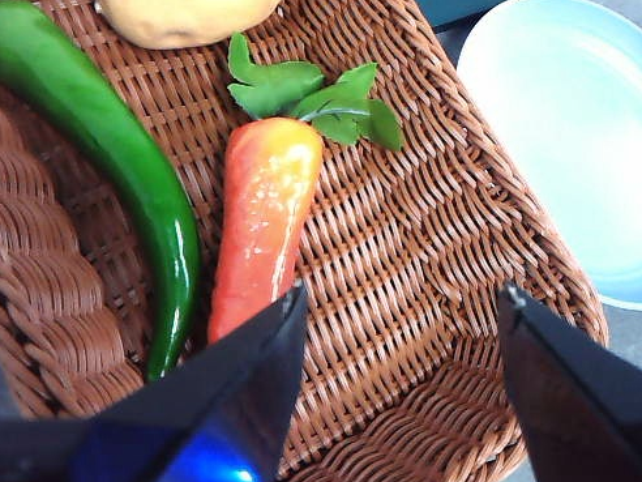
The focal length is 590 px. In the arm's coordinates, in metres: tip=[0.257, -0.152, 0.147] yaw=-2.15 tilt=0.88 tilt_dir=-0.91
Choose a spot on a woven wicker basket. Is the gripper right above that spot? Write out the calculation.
Woven wicker basket: pixel (422, 247)
Going straight down, the gripper lands at: (287, 385)
Gap right in the picture ≈ 0.058 m
Gap up in the picture ≈ 0.064 m
Picture right, in the arm's axes = (cos(yaw), sin(yaw)) = (cos(-2.15), sin(-2.15)) = (-0.547, -0.837)
Picture up, in the arm's axes = (-sin(yaw), cos(yaw)) = (0.837, -0.547)
Move = gap right * picture right + gap up * picture up = 0.058 * (-0.547, -0.837) + 0.064 * (0.837, -0.547) = (0.022, -0.084) m
New position = tip + move = (0.257, -0.152) + (0.022, -0.084) = (0.279, -0.236) m
Distance to move = sqrt(0.022^2 + (-0.084)^2) = 0.087 m
Lined up (within 0.02 m)? 0.087 >= 0.02, so no
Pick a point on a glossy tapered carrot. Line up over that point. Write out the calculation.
Glossy tapered carrot: pixel (264, 225)
Going straight down, the gripper lands at: (287, 385)
Gap right in the picture ≈ -0.020 m
Gap up in the picture ≈ 0.054 m
Picture right, in the arm's axes = (cos(yaw), sin(yaw)) = (cos(-2.15), sin(-2.15)) = (-0.547, -0.837)
Picture up, in the arm's axes = (-sin(yaw), cos(yaw)) = (0.837, -0.547)
Move = gap right * picture right + gap up * picture up = -0.020 * (-0.547, -0.837) + 0.054 * (0.837, -0.547) = (0.056, -0.013) m
New position = tip + move = (0.257, -0.152) + (0.056, -0.013) = (0.313, -0.165) m
Distance to move = sqrt(0.056^2 + (-0.013)^2) = 0.057 m
Lined up to begin with (within 0.02 m)? 0.057 >= 0.02, so no
